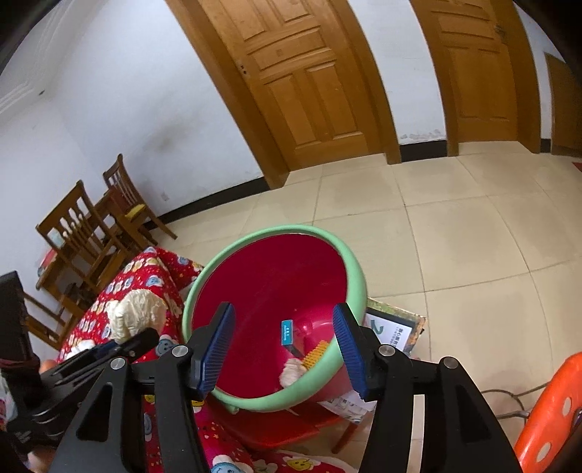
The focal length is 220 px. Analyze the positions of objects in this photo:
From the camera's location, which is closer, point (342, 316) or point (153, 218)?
point (342, 316)

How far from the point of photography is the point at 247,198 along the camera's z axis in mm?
1753

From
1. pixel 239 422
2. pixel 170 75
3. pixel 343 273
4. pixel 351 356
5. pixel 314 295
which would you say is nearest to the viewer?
pixel 351 356

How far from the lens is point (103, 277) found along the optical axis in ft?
3.318

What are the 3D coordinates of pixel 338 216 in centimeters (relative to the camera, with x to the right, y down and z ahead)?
(27.5, -17.3, 115.2)

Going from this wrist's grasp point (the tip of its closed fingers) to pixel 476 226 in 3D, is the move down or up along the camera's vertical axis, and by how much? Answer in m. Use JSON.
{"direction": "up", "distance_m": 0.138}

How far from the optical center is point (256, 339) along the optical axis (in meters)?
0.387

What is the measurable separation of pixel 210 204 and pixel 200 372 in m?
2.008

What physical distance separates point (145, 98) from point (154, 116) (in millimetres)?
188

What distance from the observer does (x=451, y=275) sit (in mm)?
649

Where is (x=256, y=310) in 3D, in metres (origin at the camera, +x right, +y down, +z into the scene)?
(-0.053, 0.108, 0.390)

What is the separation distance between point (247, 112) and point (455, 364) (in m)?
1.617

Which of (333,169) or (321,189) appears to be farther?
(333,169)

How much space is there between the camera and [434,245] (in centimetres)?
77.0

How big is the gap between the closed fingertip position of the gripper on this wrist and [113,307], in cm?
15.7

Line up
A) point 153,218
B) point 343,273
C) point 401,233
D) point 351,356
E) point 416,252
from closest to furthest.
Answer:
1. point 351,356
2. point 343,273
3. point 416,252
4. point 401,233
5. point 153,218

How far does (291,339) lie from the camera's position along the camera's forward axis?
0.371 m

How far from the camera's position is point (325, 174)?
1.525 metres

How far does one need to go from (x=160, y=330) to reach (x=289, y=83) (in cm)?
161.5

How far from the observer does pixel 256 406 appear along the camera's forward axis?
0.166 metres

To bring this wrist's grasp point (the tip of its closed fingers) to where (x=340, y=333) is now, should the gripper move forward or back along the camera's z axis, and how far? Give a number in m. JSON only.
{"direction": "back", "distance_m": 0.025}

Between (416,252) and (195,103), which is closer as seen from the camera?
(416,252)

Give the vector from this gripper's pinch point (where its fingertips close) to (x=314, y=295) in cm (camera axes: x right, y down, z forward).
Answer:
(5.2, 4.9, 27.8)

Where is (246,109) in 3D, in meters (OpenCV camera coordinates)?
(-0.269, -0.952, 1.304)

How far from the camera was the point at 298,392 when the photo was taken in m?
0.159

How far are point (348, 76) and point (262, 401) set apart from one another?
1629 mm

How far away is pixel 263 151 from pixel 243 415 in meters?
1.546
